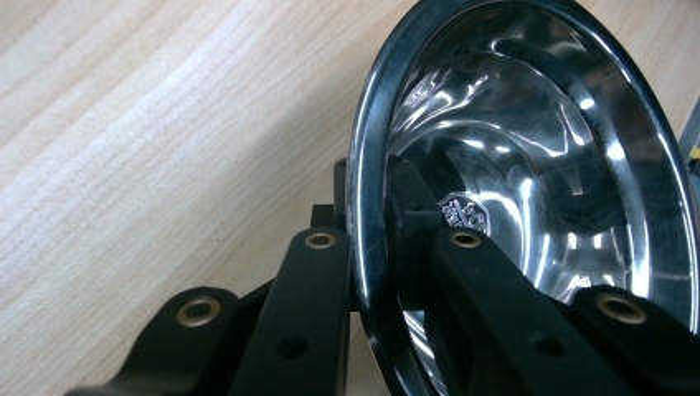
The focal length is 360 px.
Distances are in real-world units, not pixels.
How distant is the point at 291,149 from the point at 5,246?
0.096m

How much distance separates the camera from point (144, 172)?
0.414 feet

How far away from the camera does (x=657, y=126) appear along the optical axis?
142 millimetres

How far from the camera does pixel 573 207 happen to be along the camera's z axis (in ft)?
0.536

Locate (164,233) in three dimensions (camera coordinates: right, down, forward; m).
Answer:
(-0.064, 0.012, 0.123)

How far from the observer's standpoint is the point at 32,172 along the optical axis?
4.63 inches

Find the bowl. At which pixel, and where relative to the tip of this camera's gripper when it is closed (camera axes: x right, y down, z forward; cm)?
(529,174), offset (7.8, -0.7, 5.8)

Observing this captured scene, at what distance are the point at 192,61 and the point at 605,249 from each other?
0.630ft

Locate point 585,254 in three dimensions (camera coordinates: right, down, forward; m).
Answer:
(0.107, 0.026, 0.161)

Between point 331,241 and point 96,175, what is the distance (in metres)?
0.094

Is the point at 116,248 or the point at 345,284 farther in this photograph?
the point at 116,248

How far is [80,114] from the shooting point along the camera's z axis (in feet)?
0.411

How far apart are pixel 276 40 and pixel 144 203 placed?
8.4 cm

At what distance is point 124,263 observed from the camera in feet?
0.388

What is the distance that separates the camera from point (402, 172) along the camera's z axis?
0.103 metres

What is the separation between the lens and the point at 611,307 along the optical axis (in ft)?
0.205

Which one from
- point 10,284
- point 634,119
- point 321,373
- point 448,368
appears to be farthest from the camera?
point 634,119

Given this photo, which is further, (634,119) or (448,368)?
(634,119)
